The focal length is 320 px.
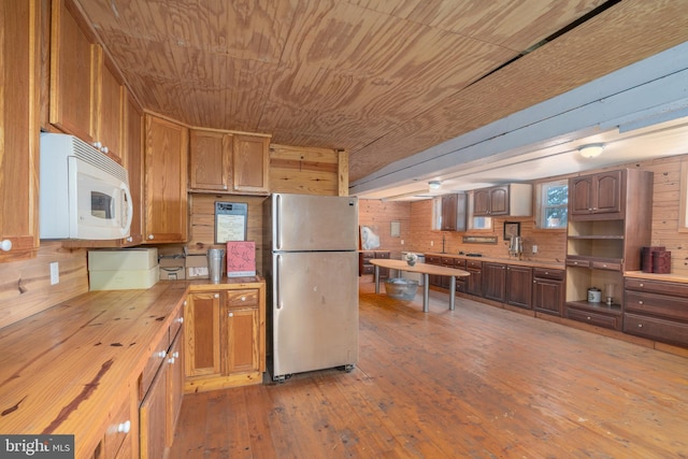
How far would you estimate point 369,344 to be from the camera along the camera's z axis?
3789 millimetres

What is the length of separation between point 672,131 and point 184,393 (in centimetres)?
497

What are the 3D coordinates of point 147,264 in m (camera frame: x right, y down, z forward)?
(-1.51, 0.27, 2.43)

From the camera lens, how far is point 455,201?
7141mm

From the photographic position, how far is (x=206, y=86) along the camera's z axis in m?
2.10

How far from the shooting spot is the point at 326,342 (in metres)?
2.95

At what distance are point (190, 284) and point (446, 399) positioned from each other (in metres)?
2.31

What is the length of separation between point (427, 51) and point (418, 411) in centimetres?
244

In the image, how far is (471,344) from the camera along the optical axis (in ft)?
12.5

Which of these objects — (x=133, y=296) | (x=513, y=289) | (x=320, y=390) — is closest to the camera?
(x=133, y=296)

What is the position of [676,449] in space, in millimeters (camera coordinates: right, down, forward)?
(2077, 1376, 1971)

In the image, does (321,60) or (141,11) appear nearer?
(141,11)

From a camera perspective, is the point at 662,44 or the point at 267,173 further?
the point at 267,173

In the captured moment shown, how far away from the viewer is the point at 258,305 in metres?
2.78

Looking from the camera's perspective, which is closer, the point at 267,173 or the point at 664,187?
the point at 267,173

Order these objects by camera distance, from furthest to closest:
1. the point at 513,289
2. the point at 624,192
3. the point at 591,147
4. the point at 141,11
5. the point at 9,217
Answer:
the point at 513,289, the point at 624,192, the point at 591,147, the point at 141,11, the point at 9,217

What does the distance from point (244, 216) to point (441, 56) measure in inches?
92.7

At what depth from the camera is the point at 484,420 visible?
2273 millimetres

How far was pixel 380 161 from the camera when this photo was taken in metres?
4.56

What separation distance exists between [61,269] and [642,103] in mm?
3843

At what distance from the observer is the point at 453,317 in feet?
16.4

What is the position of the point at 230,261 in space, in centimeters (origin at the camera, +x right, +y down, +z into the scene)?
(-109, 31, 303)

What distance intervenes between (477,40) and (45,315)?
260cm
